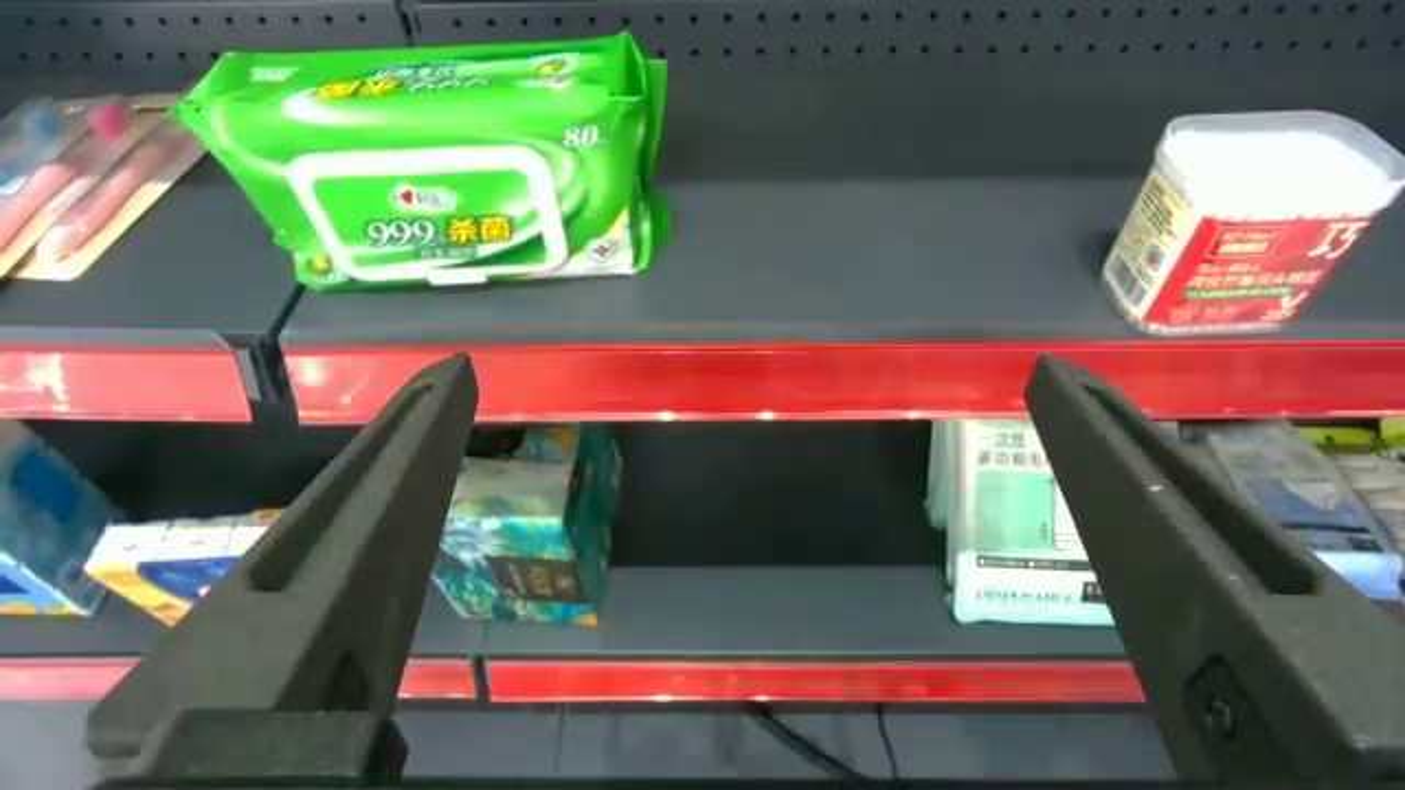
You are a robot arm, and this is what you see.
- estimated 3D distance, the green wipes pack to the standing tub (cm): 34
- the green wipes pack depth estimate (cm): 31
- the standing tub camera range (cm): 29
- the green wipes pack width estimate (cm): 11
